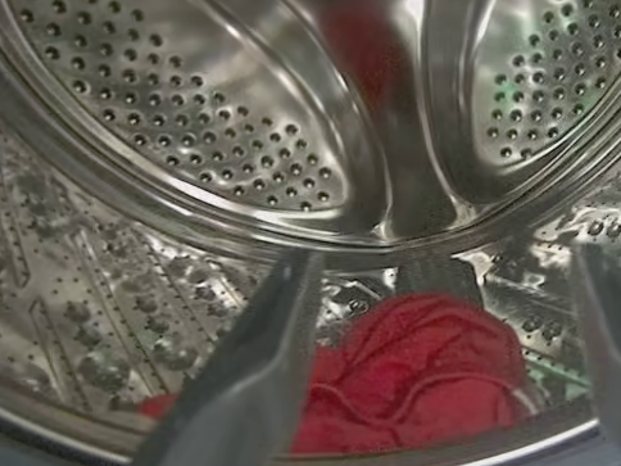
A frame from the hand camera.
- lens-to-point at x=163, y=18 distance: 47.1 cm.
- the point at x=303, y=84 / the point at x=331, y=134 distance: 4.4 cm.
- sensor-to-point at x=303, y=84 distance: 49.0 cm.
